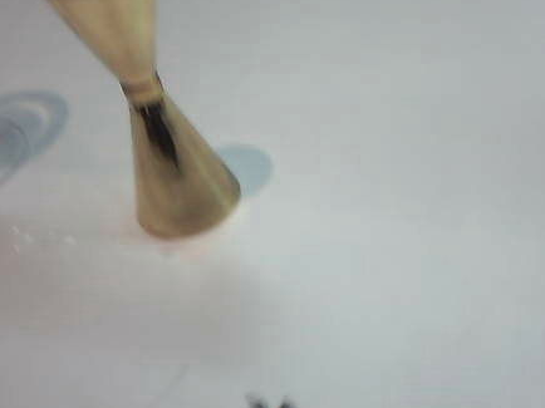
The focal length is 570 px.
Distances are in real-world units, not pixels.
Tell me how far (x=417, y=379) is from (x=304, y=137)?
6.04 inches

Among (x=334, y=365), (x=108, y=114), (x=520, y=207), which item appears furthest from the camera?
(x=108, y=114)

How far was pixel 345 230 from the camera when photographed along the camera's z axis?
264 mm

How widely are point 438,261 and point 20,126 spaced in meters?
0.266

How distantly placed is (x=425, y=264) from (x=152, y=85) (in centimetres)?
13.5

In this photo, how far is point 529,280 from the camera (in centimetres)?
22.7

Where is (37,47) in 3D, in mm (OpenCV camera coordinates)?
(-171, -115, 437)

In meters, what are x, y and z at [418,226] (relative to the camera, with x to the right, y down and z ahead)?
(0.067, 0.010, 0.257)

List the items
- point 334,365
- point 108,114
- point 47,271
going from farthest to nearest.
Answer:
point 108,114
point 47,271
point 334,365

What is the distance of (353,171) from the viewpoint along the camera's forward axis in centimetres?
29.0

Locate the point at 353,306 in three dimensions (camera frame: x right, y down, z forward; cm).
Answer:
(3.3, 4.2, 23.4)

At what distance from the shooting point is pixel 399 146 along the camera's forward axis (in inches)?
11.75

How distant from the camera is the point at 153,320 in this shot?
246mm

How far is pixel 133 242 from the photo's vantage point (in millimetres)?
280

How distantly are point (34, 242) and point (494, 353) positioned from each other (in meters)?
0.217

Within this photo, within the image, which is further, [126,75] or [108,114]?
[108,114]

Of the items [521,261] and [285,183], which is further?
[285,183]

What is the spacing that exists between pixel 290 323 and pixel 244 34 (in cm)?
24.3

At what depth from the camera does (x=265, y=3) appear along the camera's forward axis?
437 mm

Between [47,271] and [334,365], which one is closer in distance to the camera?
[334,365]

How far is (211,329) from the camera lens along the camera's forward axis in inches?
9.38

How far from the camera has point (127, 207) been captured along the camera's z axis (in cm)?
29.8

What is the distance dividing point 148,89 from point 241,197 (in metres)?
0.079
